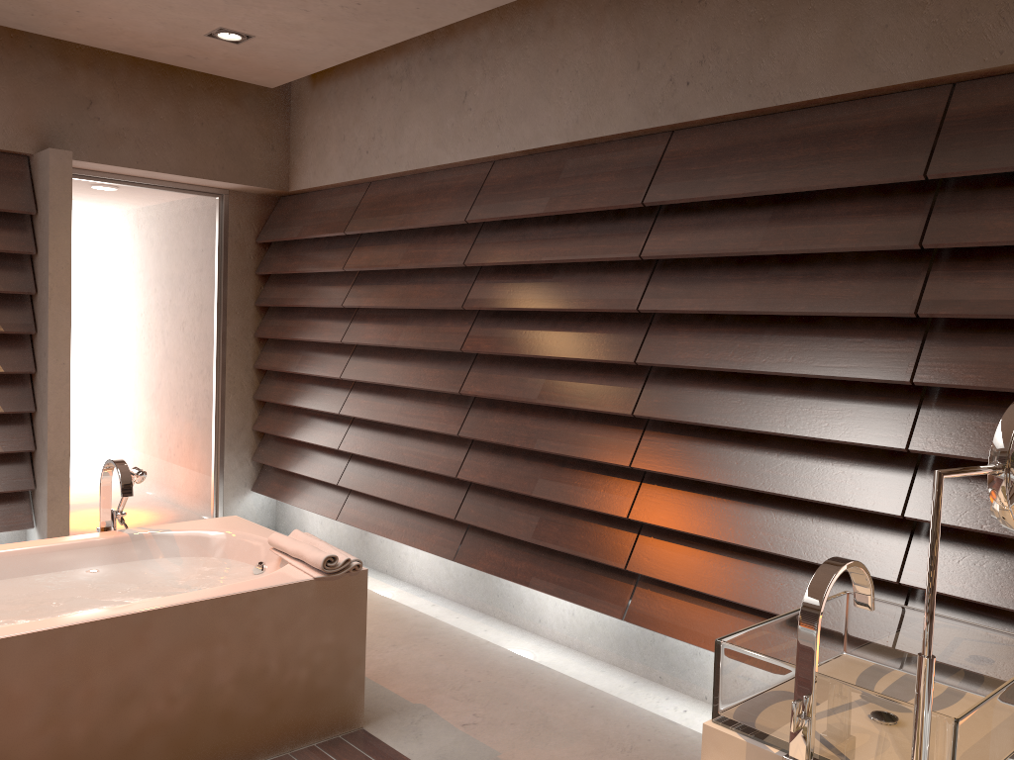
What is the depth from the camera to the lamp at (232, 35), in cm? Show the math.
Edge pixels: (206, 34), (253, 37)
Real span across the line of sight ≈ 20.6 cm
Span in pixels = √((253 − 206)² + (37 − 34)²) = 47 px
Focal length ≈ 880 px
Distance from the camera = focal length × real span ÷ span in pixels = 880 × 20.6 ÷ 47 = 385.7 cm
